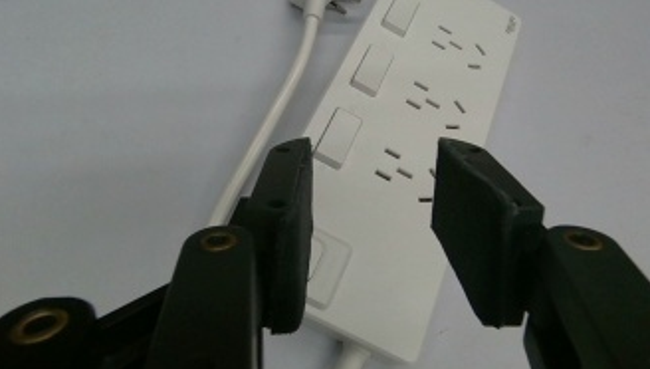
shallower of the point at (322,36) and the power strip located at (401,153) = the power strip located at (401,153)
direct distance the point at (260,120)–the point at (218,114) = 20 millimetres
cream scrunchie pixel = not in the image
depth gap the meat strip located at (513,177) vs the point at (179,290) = not found
